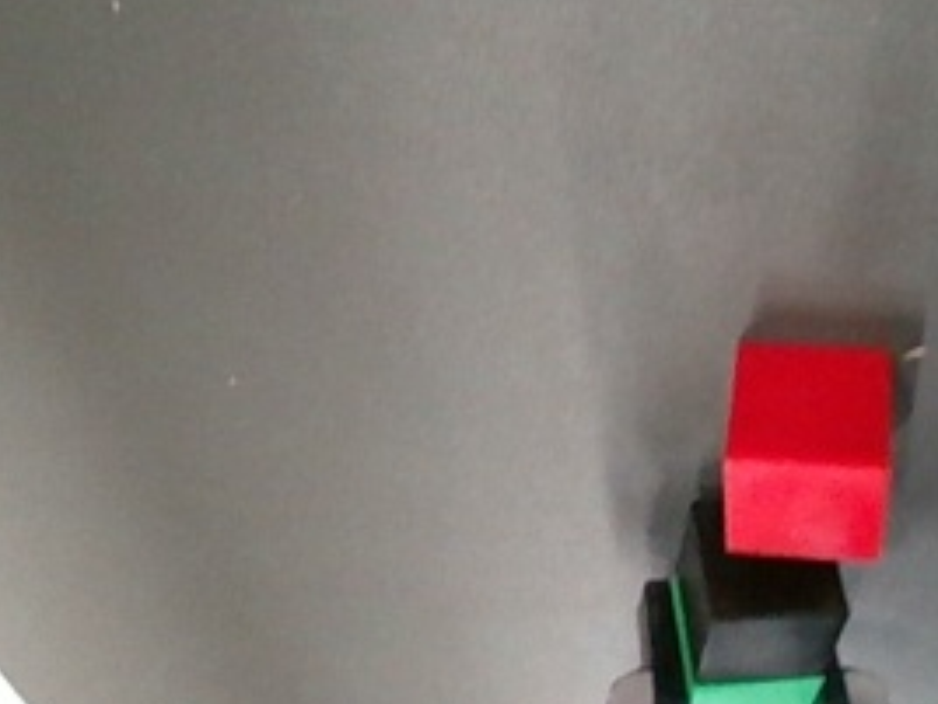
To grasp the red cube, what opening width is needed in centimeters? Leave out the unit.
Answer: 3.4
Tell me the distance from the camera to the red cube. I need it in centimeters. Leave out the unit.
Answer: 28.9
